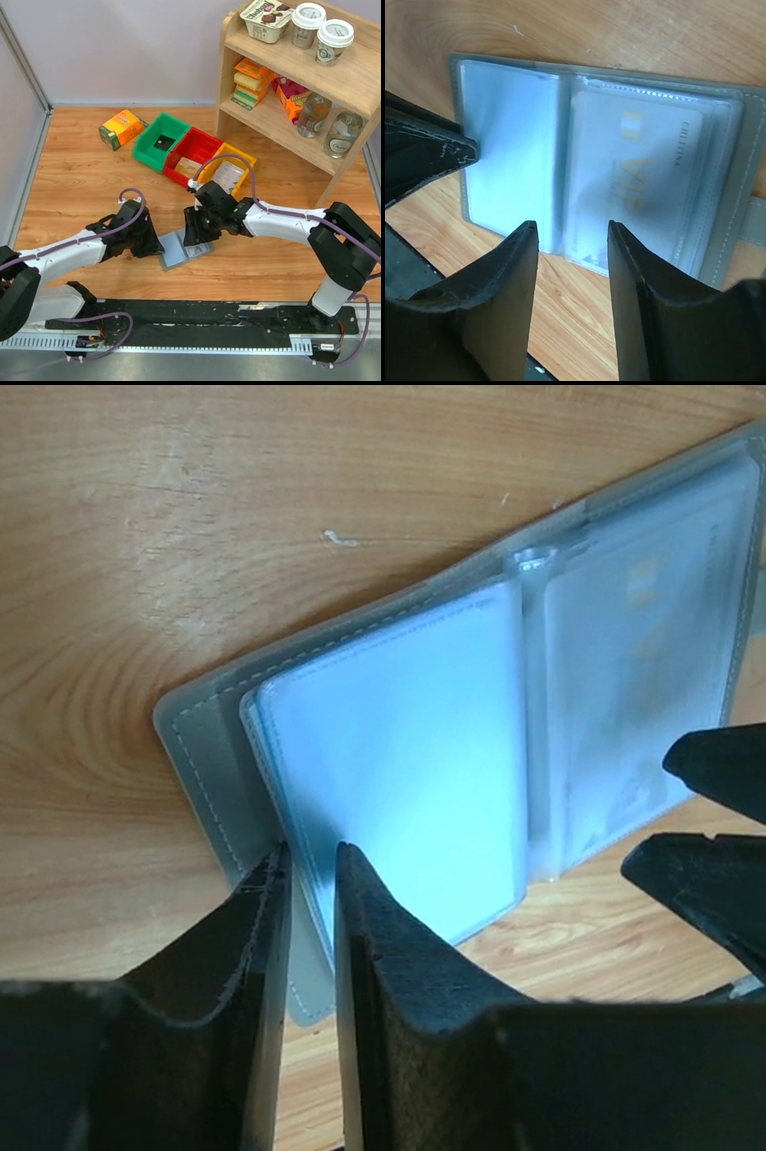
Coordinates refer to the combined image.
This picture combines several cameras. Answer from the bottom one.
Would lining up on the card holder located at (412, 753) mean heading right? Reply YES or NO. YES
